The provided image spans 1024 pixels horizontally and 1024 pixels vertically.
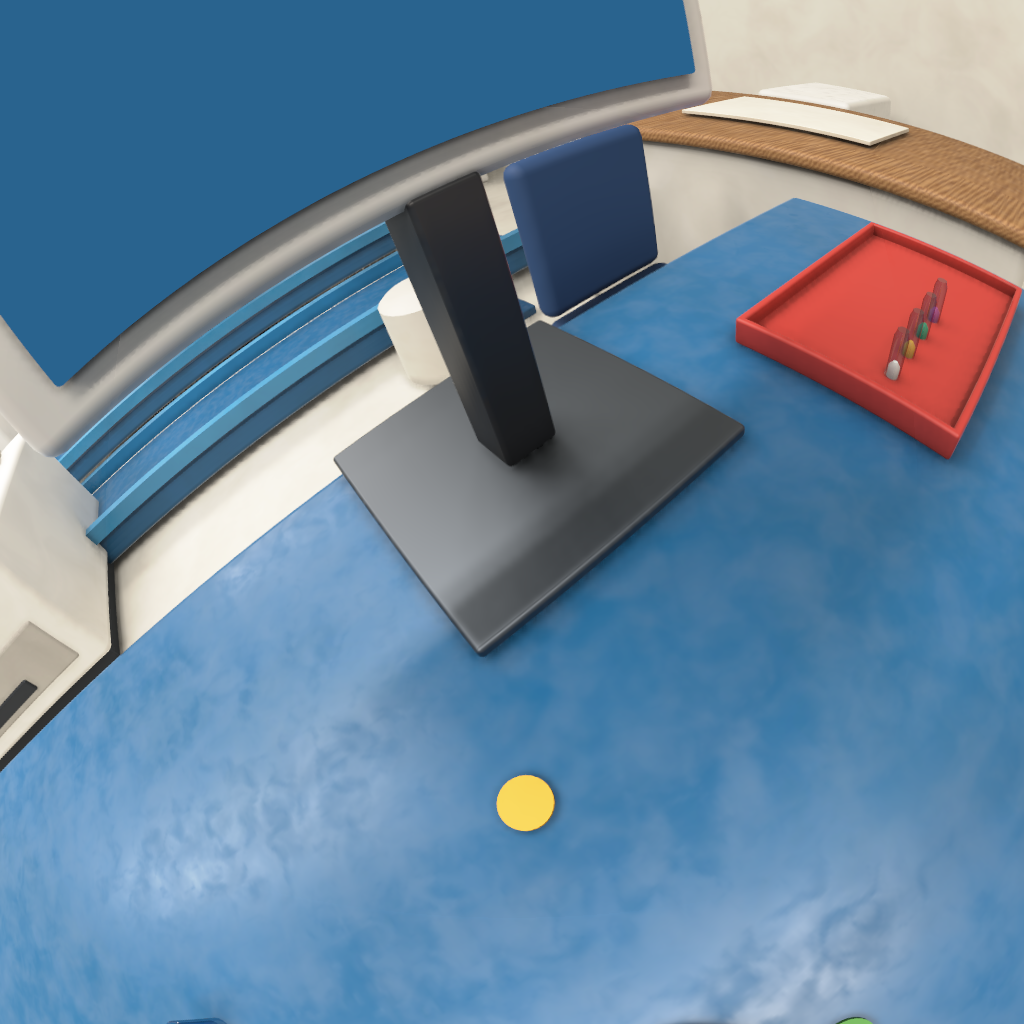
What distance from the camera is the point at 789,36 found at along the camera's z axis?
1871 millimetres

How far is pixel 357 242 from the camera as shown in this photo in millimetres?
3109

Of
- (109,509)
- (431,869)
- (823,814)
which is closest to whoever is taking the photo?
(823,814)

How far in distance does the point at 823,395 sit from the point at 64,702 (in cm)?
271.7

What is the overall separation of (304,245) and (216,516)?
2118 millimetres

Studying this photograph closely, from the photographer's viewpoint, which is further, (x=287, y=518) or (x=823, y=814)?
(x=287, y=518)

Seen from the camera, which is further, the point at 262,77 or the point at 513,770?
the point at 513,770

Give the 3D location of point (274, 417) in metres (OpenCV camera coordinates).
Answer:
(-1.111, -0.442, 2.216)

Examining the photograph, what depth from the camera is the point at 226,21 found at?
14.8 cm

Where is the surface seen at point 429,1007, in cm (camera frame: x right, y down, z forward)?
(-5.6, 33.4, 23.1)

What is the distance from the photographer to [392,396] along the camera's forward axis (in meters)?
2.17

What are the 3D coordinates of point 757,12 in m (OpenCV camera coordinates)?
(1.540, -3.134, 1.878)

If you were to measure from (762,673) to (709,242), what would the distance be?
68.6 cm

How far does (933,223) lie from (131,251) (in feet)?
4.94

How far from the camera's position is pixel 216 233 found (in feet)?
0.72

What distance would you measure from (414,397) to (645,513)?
184.7 cm

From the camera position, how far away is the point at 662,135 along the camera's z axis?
51.56 inches

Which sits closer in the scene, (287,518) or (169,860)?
(169,860)

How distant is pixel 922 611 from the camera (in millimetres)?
309

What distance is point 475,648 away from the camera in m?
0.38

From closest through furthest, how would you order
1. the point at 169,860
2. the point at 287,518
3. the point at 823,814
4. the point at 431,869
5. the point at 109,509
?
the point at 823,814, the point at 431,869, the point at 169,860, the point at 287,518, the point at 109,509

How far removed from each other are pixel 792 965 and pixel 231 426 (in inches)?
96.88

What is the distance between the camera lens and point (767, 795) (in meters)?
0.27
